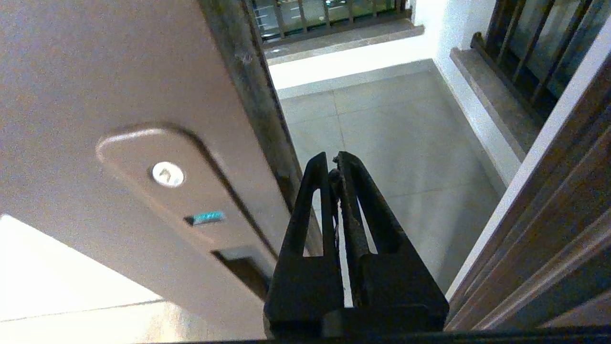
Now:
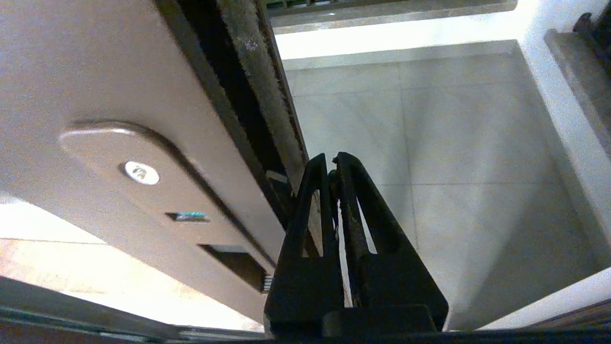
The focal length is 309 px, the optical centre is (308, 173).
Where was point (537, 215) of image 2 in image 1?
[471, 214]
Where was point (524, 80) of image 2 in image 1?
[443, 93]
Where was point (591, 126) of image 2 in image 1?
[499, 127]
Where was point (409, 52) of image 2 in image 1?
[340, 80]
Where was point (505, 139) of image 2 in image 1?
[434, 148]
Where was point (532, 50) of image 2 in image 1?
[445, 66]
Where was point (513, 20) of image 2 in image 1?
[424, 42]
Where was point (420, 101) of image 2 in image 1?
[355, 123]
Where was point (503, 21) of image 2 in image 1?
[415, 44]
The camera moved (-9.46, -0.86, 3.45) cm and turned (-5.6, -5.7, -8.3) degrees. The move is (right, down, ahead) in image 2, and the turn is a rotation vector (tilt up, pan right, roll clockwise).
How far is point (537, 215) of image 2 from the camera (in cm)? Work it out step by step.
In image 1: (471, 214)
Lens distortion: small
Corrected for the turn = (471, 214) rotated by (5.6, 5.7, 8.3) degrees = (504, 212)
Parallax in x = 504 - 537 = -33 px
Pixels from centre = 504 - 308 = 196 px
Depth = (focal length * move right - pixels from centre * move ahead) / parallax = (309 * (-9.46) - 196 * 3.45) / (-33) = (-2923.14 - 676.2) / (-33) = -3599.34 / (-33) = 109.1 cm
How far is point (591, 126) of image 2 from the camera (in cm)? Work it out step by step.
In image 1: (499, 127)
Lens distortion: small
Corrected for the turn = (499, 127) rotated by (5.6, 5.7, 8.3) degrees = (555, 124)
Parallax in x = 555 - 591 = -36 px
Pixels from centre = 555 - 308 = 247 px
Depth = (focal length * move right - pixels from centre * move ahead) / parallax = (309 * (-9.46) - 247 * 3.45) / (-36) = (-2923.14 - 852.15) / (-36) = -3775.29 / (-36) = 104.9 cm
